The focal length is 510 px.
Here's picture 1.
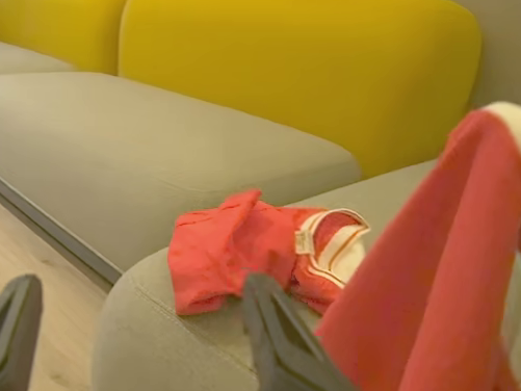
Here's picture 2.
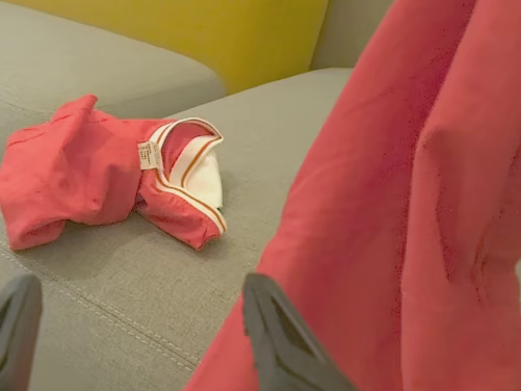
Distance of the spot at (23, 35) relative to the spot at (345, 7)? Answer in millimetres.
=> Just about 754 millimetres.
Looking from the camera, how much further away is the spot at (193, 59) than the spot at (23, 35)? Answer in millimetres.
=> Just about 193 millimetres.
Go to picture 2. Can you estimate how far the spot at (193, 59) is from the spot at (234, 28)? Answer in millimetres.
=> Close to 125 millimetres.
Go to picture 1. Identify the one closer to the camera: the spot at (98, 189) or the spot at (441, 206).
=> The spot at (441, 206) is closer to the camera.
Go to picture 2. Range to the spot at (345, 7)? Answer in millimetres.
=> About 1298 millimetres.
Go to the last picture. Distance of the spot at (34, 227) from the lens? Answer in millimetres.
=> Maybe 406 millimetres.
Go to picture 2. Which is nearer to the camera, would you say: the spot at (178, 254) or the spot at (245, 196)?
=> The spot at (178, 254) is closer to the camera.
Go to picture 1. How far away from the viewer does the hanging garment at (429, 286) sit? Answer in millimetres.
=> Estimated at 179 millimetres.
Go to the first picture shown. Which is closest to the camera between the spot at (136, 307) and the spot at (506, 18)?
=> The spot at (136, 307) is closer.
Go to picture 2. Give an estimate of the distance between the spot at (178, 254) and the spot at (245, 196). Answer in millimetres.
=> About 126 millimetres apart.
